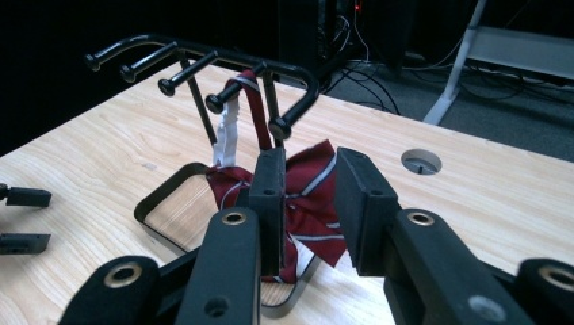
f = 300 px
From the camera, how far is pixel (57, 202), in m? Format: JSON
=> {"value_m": 0.380}
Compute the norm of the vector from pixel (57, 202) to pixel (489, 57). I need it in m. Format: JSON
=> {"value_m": 1.665}
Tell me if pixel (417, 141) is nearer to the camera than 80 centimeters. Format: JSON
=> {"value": true}
